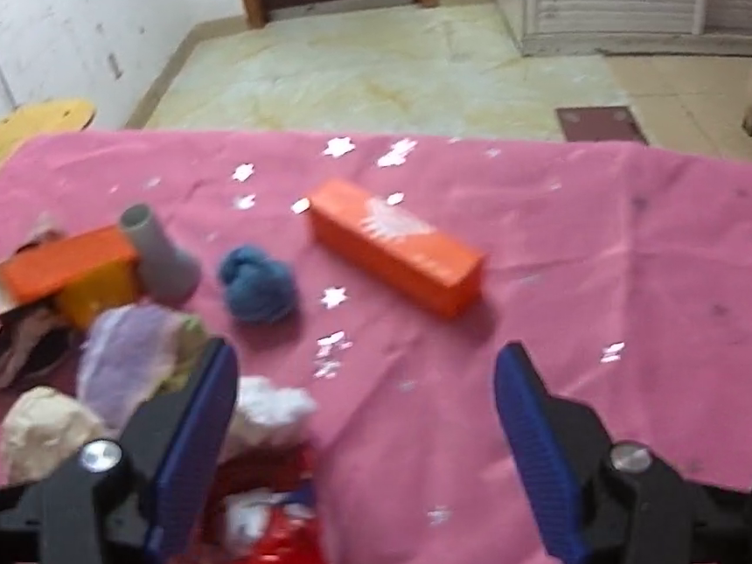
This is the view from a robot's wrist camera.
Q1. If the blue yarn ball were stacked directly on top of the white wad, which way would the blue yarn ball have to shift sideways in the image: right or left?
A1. left

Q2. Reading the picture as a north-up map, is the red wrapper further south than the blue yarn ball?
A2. yes

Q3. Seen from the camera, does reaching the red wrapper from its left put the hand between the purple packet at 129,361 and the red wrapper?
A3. yes

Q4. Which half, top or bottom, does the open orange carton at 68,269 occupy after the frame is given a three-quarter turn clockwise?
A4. bottom

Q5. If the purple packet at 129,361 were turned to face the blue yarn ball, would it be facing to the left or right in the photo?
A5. right

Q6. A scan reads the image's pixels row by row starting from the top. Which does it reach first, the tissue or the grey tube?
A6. the grey tube

